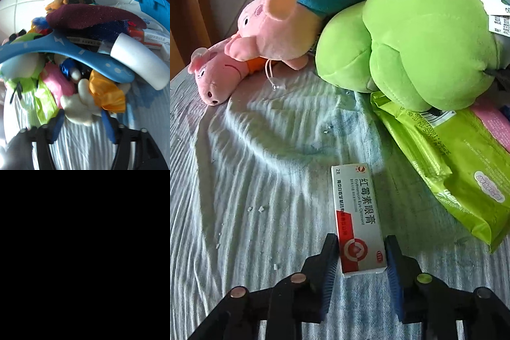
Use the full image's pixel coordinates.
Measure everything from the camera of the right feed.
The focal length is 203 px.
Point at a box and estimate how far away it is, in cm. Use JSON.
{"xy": [358, 218], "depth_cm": 11.0}
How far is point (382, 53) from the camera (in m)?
0.122
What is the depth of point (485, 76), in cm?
8.0
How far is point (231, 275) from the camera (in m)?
0.109
